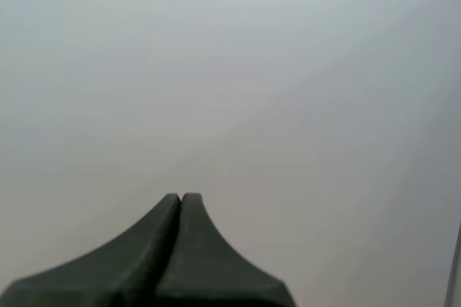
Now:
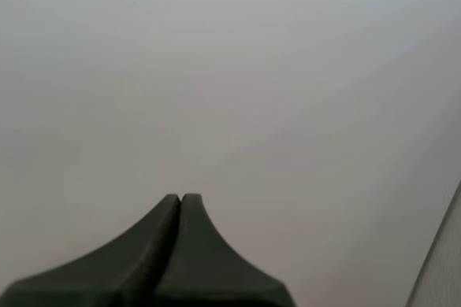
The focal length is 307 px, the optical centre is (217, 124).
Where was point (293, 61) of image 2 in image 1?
[306, 18]
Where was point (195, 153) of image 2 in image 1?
[224, 101]
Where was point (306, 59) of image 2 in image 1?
[318, 16]
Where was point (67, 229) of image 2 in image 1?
[108, 175]
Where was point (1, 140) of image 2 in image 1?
[63, 87]
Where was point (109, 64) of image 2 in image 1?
[157, 22]
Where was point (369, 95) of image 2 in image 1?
[374, 48]
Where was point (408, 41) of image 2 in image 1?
[403, 1]
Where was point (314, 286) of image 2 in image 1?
[341, 246]
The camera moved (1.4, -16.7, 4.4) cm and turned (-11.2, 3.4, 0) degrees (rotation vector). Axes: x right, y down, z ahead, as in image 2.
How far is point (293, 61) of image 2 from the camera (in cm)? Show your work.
Same point in image 1: (306, 18)
Lens distortion: small
With the camera's turn undone = (306, 18) rotated by (11.2, -3.4, 0) degrees = (294, -53)
Shift in y = -53 − 61 = -114 px
Pixels from centre = -53 − 124 = -177 px
Depth = (focal length × move down − pixels from centre × move ahead) ÷ shift = (307 × (-16.7) − (-177) × 4.4) ÷ (-114) = (-5126.9 − (-778.8)) ÷ (-114) = -4348.1 ÷ (-114) = 38.1 cm
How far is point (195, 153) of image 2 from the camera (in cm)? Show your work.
Same point in image 1: (224, 101)
Lens distortion: small
With the camera's turn undone = (224, 101) rotated by (11.2, -3.4, 0) degrees = (206, 39)
Shift in y = 39 − 153 = -114 px
Pixels from centre = 39 − 124 = -85 px
Depth = (focal length × move down − pixels from centre × move ahead) ÷ shift = (307 × (-16.7) − (-85) × 4.4) ÷ (-114) = (-5126.9 − (-374)) ÷ (-114) = -4752.9 ÷ (-114) = 41.7 cm
